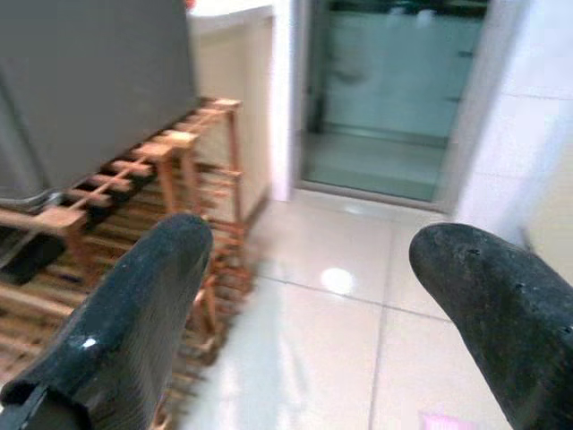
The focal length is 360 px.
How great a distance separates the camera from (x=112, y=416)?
0.203ft

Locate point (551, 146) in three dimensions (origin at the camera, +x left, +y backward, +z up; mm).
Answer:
(-772, -1052, 186)

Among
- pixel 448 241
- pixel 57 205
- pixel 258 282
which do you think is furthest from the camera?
pixel 258 282

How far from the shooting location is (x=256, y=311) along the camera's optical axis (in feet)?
3.368

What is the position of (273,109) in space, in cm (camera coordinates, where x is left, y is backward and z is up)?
(4.5, -125.2, 34.7)

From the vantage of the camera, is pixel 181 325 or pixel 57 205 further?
pixel 57 205

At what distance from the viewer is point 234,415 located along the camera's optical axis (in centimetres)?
82.5

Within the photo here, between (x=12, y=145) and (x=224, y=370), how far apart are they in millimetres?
696

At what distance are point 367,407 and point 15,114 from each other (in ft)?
2.823

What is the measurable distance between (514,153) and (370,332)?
27.47 inches

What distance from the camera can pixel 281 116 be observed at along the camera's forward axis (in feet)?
4.112

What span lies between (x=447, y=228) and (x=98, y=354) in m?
0.081

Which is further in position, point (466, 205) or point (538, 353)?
point (466, 205)

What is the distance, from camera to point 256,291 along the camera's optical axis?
3.541 feet

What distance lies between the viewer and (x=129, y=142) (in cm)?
57.9

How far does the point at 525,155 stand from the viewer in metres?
1.091

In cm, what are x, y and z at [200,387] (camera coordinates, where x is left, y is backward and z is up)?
(20.5, -86.8, -42.4)

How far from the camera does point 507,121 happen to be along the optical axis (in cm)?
106.2

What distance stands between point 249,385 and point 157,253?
2.949ft

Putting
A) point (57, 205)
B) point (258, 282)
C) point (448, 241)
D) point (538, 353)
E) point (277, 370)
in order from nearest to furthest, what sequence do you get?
1. point (538, 353)
2. point (448, 241)
3. point (57, 205)
4. point (277, 370)
5. point (258, 282)

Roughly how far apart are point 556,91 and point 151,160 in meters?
1.056

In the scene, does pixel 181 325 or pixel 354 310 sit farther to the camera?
pixel 354 310

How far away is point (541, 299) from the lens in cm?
6.2
